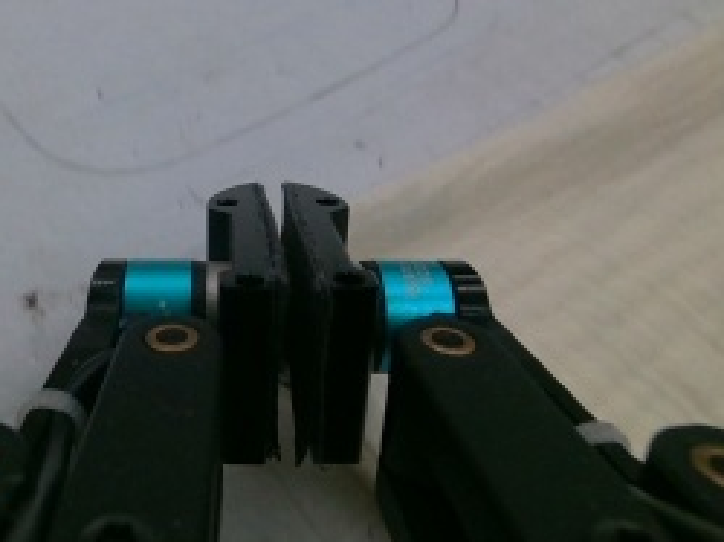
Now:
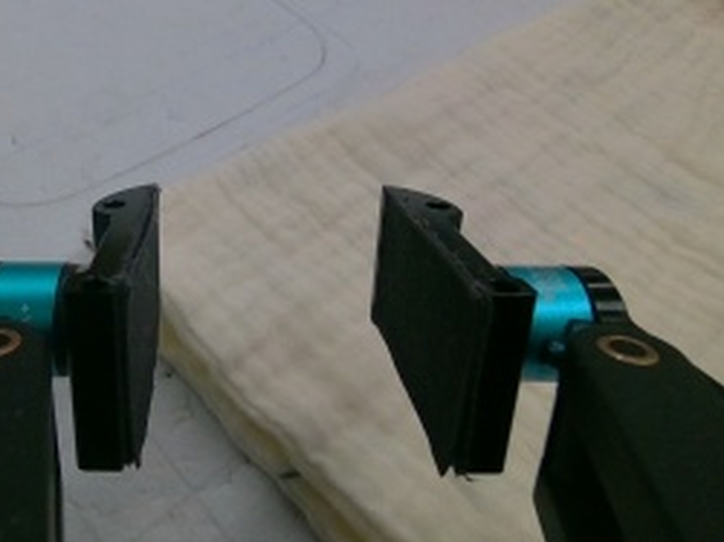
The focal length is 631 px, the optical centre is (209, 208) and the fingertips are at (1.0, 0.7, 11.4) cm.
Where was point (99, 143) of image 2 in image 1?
[199, 101]
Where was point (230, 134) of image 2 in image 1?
[352, 96]
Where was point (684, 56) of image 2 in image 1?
out of view
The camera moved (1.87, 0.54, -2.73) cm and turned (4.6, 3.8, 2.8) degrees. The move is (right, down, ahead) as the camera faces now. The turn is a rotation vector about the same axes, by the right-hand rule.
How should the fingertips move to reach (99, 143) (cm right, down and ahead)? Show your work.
In image 1: (199, 101)
Lens distortion: small
Corrected for the turn = (199, 101) rotated by (-4.6, -3.8, -2.8) degrees = (153, 154)
Shift in x = 153 - 99 = 54 px
Pixels from centre = 153 - 209 = -56 px
Depth = (focal length * move right - pixels from centre * move ahead) / shift = (631 * 1.87 - (-56) * (-2.73)) / 54 = (1179.97 - 152.88) / 54 = 1027.09 / 54 = 19.0 cm
Right of the camera = (x - centre x) * depth / focal length = (99 - 209) * 19.0 / 631 = -3.3 cm
Down from the camera = (y - centre y) * depth / focal length = (143 - 208) * 19.0 / 631 = -2.0 cm
Offset = (right, down, depth) - fingertips = (-3.3, -2.0, 19.0) - (1.0, 0.7, 11.4) = (-4.3, -2.7, 7.6) cm
Would closing now pinch that exact spot? no
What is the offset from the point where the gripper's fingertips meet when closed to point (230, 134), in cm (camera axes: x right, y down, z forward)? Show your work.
In image 1: (352, 96)
Lens distortion: small
Corrected for the turn = (352, 96) rotated by (-4.6, -3.8, -2.8) degrees = (303, 143)
Shift in x = 303 - 230 = 73 px
Pixels from centre = 303 - 209 = 94 px
Depth = (focal length * move right - pixels from centre * move ahead) / shift = (631 * 1.87 - 94 * (-2.73)) / 73 = (1179.97 - (-256.62)) / 73 = 1436.59 / 73 = 19.7 cm
Right of the camera = (x - centre x) * depth / focal length = (230 - 209) * 19.7 / 631 = 0.7 cm
Down from the camera = (y - centre y) * depth / focal length = (134 - 208) * 19.7 / 631 = -2.3 cm
Offset = (right, down, depth) - fingertips = (0.7, -2.3, 19.7) - (1.0, 0.7, 11.4) = (-0.3, -3.0, 8.3) cm
Would closing now pinch that exact spot? no
